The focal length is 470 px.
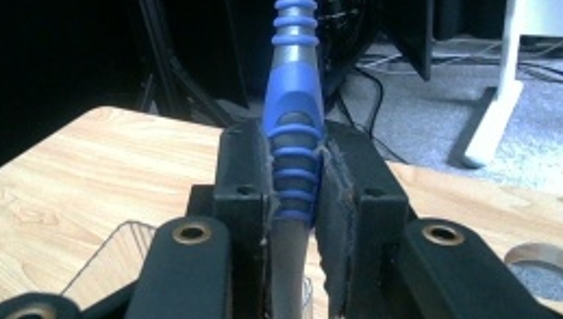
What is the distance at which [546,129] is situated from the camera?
147.8 cm

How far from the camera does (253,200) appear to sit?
7.5 centimetres

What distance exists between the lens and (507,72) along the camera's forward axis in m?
1.561

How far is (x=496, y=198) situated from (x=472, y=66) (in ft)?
5.468

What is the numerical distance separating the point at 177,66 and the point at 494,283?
159.6cm

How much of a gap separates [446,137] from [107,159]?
4.064 feet

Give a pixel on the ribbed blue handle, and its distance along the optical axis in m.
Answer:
(296,135), 0.097 m

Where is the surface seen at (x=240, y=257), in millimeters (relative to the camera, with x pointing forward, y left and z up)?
(77, 7, -16)

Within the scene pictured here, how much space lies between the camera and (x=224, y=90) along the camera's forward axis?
1644 mm

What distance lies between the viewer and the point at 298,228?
3.80 inches

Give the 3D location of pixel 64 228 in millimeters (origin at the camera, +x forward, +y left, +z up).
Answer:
(434, 206, -66)

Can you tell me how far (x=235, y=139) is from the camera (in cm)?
9.4

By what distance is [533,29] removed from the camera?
1.494m

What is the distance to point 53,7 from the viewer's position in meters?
1.203

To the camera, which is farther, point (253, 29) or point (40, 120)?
point (253, 29)

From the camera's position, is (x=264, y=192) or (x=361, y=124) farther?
(x=361, y=124)

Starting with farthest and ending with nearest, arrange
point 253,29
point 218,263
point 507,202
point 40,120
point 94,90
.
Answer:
point 253,29 > point 94,90 > point 40,120 > point 507,202 > point 218,263

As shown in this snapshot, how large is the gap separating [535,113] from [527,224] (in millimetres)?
1354
